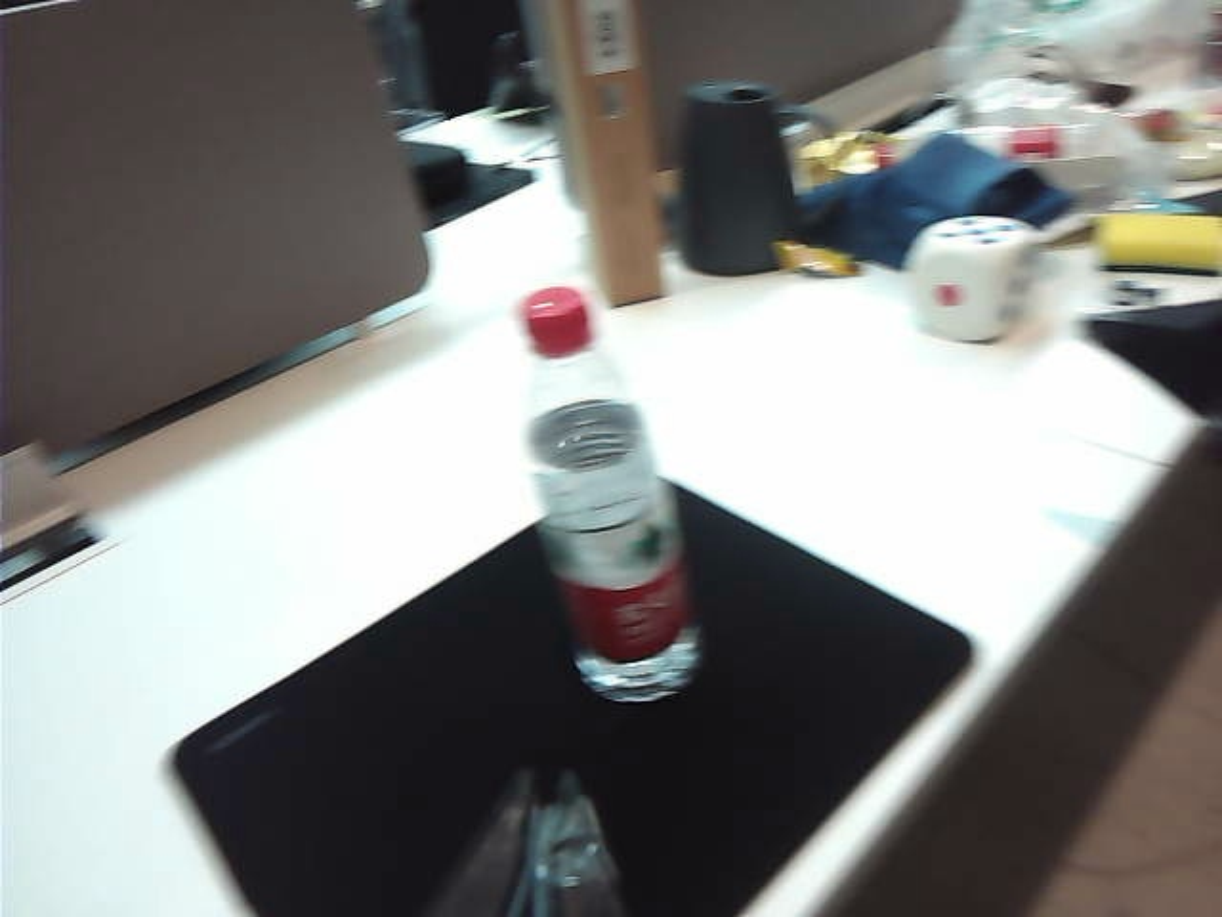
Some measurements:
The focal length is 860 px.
Input: If this image were projected onto a thin screen and watched from behind the screen, would the white die located at [969, 262] appear to the left or right of the bottle located at [608, 530]?
Output: Left.
Input: In a top-to-bottom list of what's in the photo, would the bottle located at [608, 530] be placed ahead of the white die located at [969, 262]?
Output: No.
Input: Moving the bottle located at [608, 530] and the white die located at [969, 262] only sideways so that one eclipses the other as seen from the camera, which gets eclipsed, the white die located at [969, 262] or the bottle located at [608, 530]?
Output: The white die.
Input: If a detector's box for the white die located at [969, 262] landed squarely on the bottle located at [608, 530], is the box displaced to the right or left of where it belongs?
Output: Left.
